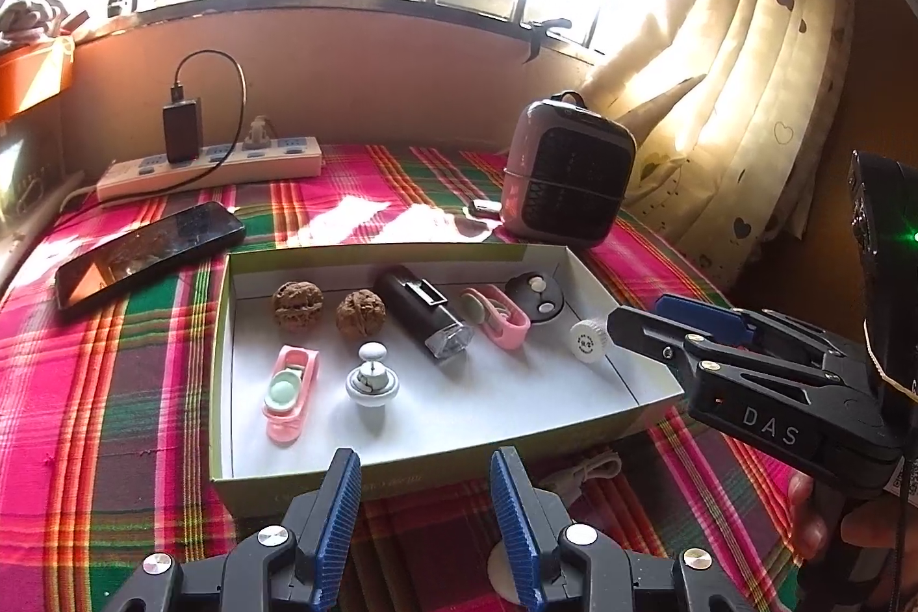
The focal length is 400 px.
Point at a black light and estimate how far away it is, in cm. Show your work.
Pixel: (421, 312)
Endpoints: (404, 326), (442, 294)
Size in pixels = √((442 - 404)² + (326 - 294)²) = 50 px
True size ≈ 2.9 cm
Depth = focal length · true size / size in pixels = 400 · 2.9 / 50 = 23.2 cm
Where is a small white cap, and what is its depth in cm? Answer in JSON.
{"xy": [588, 339], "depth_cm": 23.7}
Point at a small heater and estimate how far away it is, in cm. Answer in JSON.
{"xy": [568, 175], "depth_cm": 30.3}
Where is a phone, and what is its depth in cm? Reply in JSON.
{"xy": [149, 253], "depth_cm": 23.7}
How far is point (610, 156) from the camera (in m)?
0.291
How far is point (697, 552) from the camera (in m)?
0.064
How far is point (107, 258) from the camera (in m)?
0.229
